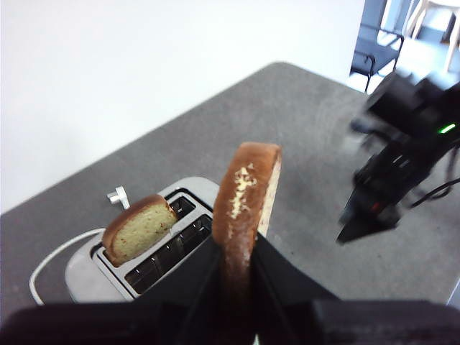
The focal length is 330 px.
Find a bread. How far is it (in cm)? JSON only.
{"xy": [147, 221], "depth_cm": 46.0}
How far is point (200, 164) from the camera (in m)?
0.835
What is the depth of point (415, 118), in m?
0.390
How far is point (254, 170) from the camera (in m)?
0.111
